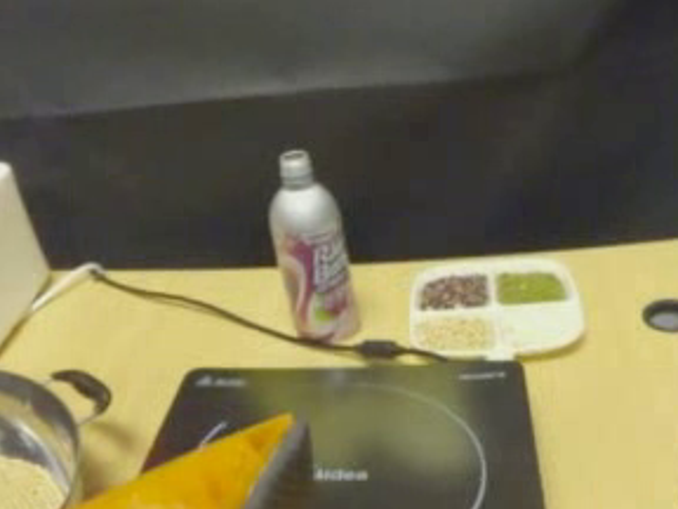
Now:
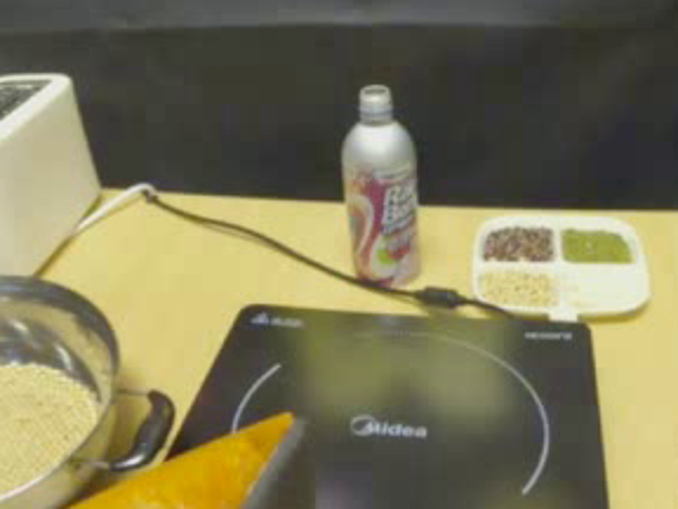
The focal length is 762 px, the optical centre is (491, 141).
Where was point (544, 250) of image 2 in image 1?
[480, 296]
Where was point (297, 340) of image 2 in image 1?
[243, 398]
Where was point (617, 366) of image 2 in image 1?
[556, 400]
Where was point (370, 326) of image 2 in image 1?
[314, 380]
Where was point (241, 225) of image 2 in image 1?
[185, 295]
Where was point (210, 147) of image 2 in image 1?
[149, 223]
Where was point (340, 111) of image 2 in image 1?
[264, 178]
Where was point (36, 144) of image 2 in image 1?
out of view
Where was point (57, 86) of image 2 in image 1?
out of view
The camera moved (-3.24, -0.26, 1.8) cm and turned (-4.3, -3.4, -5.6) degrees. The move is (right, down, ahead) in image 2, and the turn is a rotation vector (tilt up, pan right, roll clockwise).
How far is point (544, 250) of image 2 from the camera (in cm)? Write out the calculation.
Match in image 1: (480, 296)
Lens distortion: too large to triangulate
Depth ≈ 71.4 cm
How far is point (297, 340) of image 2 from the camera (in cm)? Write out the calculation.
Match in image 1: (243, 398)
Lens distortion: too large to triangulate
Depth ≈ 53.1 cm
